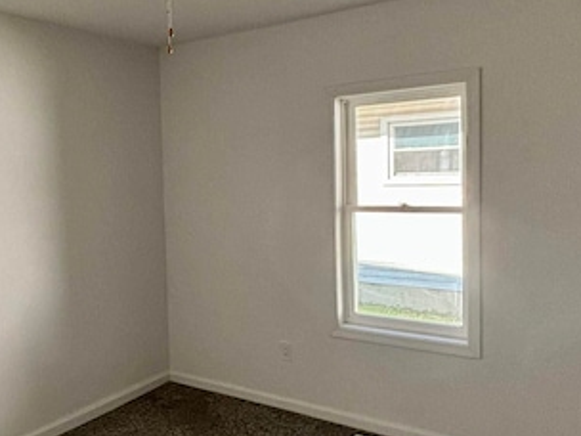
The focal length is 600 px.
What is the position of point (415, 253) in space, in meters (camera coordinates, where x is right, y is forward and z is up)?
(0.68, 3.52, -0.20)

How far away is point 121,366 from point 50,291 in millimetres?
796

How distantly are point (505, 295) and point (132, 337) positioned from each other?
2329 mm

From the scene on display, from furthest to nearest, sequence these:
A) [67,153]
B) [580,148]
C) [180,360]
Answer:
[180,360] > [67,153] > [580,148]

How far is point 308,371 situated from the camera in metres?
3.76

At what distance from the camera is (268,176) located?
3782 mm

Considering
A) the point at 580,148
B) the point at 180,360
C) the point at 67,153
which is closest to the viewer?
the point at 580,148

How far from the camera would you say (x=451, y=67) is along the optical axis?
319cm

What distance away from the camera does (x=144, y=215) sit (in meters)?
4.07

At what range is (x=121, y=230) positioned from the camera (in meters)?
3.89

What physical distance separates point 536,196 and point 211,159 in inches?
76.8

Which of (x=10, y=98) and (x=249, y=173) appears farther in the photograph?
(x=249, y=173)

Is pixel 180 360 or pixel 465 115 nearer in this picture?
pixel 465 115

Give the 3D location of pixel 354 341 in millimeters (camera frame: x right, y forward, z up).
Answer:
(351, 3589, -714)

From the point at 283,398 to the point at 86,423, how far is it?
4.07 feet

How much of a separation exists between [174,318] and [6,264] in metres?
1.41

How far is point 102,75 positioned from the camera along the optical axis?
3.71m

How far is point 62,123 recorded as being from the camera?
11.3 feet

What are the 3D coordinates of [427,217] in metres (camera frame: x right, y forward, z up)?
(0.73, 3.44, 0.01)

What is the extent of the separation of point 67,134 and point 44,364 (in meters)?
1.37

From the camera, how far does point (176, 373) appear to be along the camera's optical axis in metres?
4.32

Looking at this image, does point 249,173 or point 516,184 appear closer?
point 516,184

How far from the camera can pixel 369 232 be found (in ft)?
11.9
